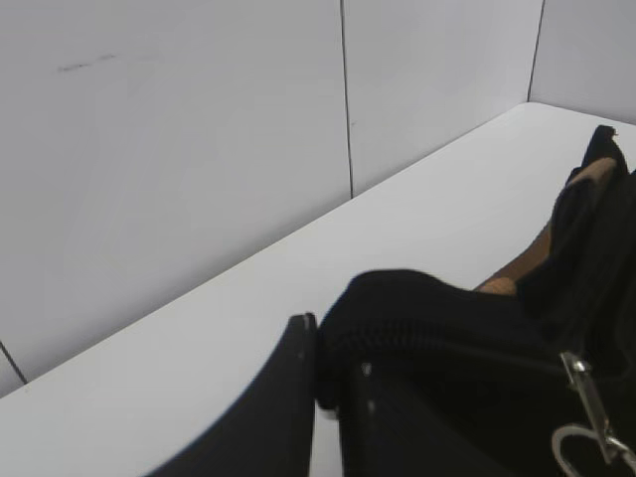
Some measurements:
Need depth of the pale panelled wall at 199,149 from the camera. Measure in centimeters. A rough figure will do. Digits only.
47
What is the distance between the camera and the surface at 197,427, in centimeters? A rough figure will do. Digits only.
36
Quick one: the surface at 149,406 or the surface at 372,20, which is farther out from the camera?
surface at 372,20
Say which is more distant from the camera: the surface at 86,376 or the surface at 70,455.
surface at 86,376
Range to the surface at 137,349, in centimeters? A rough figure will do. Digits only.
43
